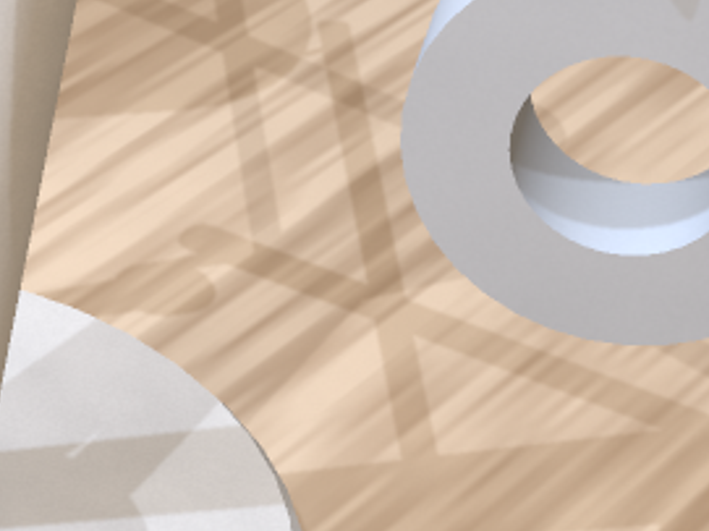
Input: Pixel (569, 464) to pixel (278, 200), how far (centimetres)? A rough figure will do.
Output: 10
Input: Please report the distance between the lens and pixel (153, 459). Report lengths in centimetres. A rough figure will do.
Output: 65
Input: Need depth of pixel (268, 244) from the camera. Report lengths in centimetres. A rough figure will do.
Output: 74
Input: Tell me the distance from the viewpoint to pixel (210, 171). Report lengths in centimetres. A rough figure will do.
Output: 76
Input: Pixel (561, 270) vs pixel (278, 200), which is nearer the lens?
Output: pixel (561, 270)
